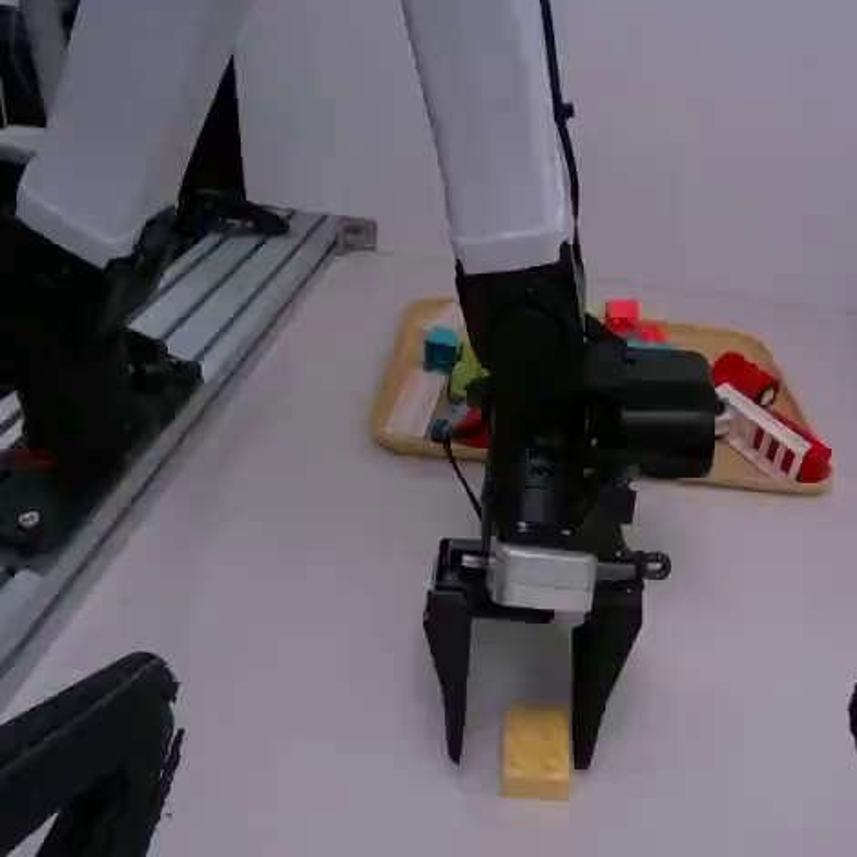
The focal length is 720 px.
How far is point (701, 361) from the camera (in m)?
0.39
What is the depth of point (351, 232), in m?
0.88
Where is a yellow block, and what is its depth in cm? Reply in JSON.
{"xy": [536, 733], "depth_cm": 35.4}
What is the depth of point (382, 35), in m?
0.76
